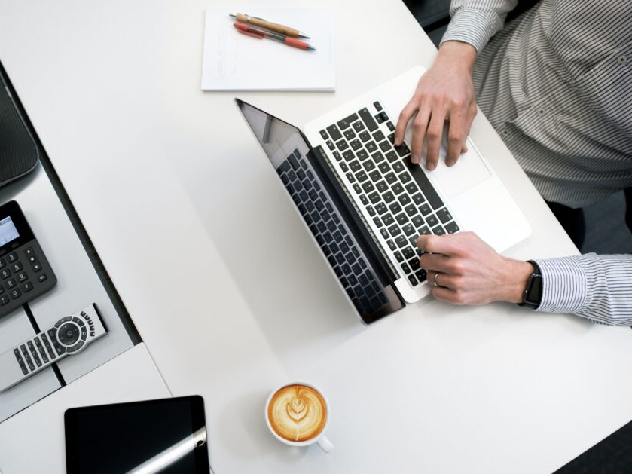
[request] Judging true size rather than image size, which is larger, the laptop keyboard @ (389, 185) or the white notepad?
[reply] the laptop keyboard
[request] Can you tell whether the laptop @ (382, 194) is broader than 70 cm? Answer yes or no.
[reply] no
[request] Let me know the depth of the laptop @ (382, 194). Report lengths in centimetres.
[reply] approximately 92.9 cm
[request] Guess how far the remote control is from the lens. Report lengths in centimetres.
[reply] approximately 93.3 cm
